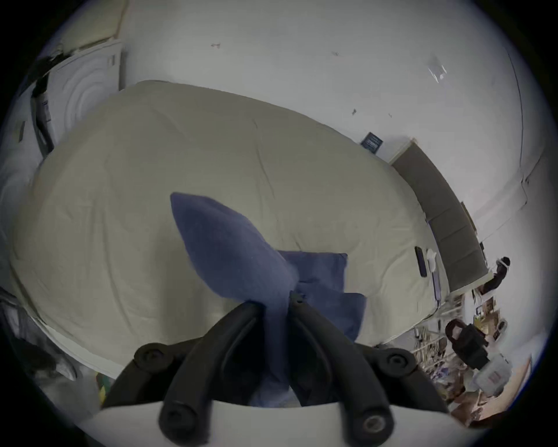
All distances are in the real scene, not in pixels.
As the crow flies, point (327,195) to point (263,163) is 215 mm.
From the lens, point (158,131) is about 353 mm away.
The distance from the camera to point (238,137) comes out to 471 mm.
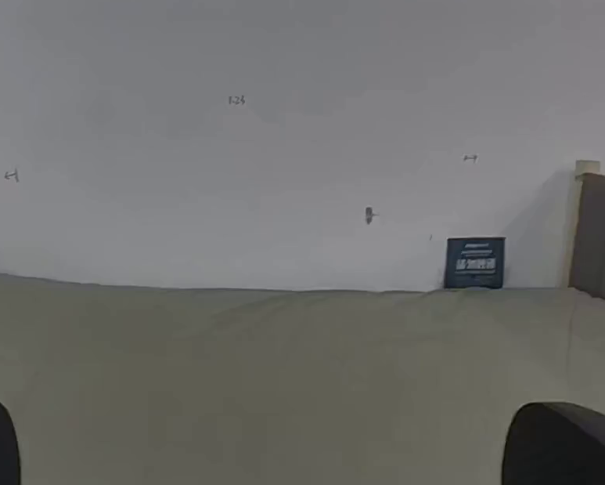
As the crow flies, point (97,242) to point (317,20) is 808 mm.
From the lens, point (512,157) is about 1114 mm away.
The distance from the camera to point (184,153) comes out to 1057 mm.
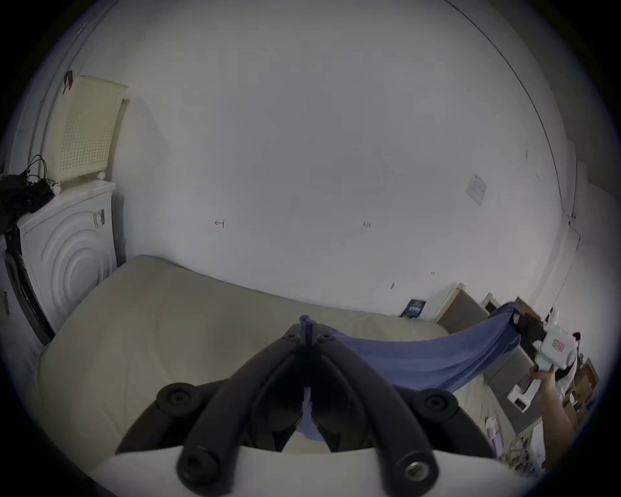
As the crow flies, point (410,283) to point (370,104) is 1003 mm.
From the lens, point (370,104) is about 606 mm away.
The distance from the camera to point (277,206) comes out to 760 mm.
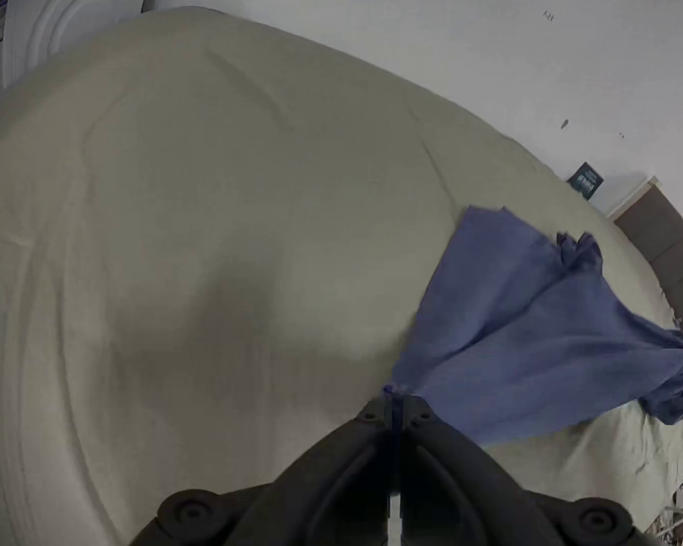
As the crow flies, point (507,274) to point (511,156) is 580 mm.
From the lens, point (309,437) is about 141 mm away.
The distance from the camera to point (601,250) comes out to 545 mm.
